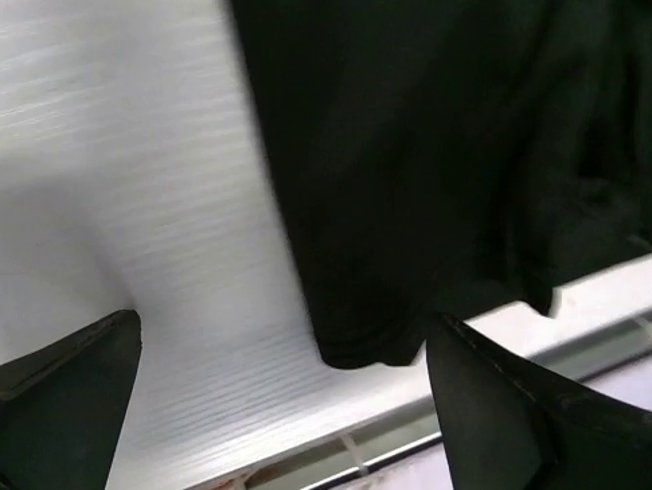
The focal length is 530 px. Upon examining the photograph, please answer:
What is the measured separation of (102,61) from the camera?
4.30 inches

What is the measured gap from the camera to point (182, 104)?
0.12 meters

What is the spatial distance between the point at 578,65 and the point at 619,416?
101mm

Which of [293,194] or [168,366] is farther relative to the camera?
[168,366]

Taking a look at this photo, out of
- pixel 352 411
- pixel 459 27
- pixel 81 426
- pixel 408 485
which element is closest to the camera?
pixel 81 426

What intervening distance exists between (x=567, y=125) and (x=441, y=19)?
4.9 cm

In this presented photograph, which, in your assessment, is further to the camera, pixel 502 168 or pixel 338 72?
pixel 502 168

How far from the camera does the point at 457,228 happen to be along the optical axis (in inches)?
6.49

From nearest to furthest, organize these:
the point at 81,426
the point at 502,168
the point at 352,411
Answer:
the point at 81,426 < the point at 502,168 < the point at 352,411

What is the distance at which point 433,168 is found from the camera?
0.495 ft

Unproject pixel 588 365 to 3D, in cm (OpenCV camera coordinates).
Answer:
(12.4, 5.7, 25.4)

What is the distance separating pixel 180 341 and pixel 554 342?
161 millimetres

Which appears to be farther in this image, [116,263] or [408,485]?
[408,485]

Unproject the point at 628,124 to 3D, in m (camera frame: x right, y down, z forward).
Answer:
(0.091, -0.036, 0.164)

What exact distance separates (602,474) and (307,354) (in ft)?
0.41

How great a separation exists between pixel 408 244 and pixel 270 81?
66 millimetres

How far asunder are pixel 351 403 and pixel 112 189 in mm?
126

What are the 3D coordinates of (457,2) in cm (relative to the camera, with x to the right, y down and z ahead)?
(3.1, -5.7, 12.6)

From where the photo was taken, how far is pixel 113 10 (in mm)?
105

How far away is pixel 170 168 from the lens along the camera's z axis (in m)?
0.13

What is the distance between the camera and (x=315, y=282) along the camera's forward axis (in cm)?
15.8

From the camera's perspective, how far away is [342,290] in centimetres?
16.3

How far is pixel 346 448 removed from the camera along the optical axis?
0.22 metres
